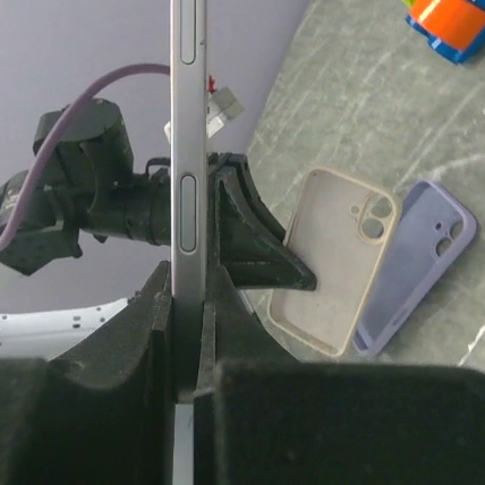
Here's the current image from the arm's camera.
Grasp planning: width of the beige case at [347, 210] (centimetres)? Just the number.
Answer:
7.0
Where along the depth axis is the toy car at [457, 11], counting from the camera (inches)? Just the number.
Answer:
14.8
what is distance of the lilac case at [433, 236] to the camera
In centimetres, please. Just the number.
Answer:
39.6
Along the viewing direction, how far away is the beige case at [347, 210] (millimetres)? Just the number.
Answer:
368
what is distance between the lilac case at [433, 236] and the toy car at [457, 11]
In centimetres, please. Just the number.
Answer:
17.5
